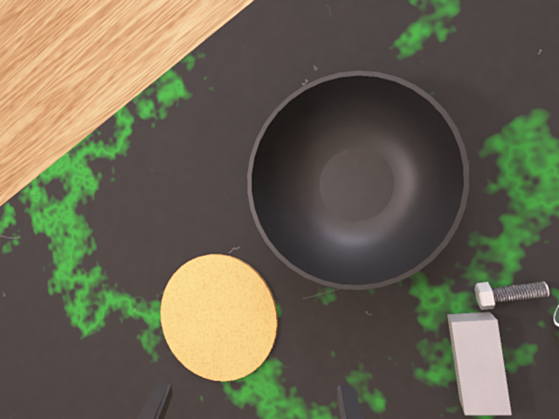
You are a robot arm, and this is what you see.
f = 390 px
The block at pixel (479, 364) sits 25.3 cm from the camera.
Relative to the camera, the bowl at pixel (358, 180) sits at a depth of 28.9 cm.
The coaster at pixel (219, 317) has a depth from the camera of 32.0 cm.
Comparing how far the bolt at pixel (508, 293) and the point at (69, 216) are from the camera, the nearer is the bolt at pixel (508, 293).
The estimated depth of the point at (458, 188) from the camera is 23.7 cm.
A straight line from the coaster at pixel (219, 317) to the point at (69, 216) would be 17.5 cm long.
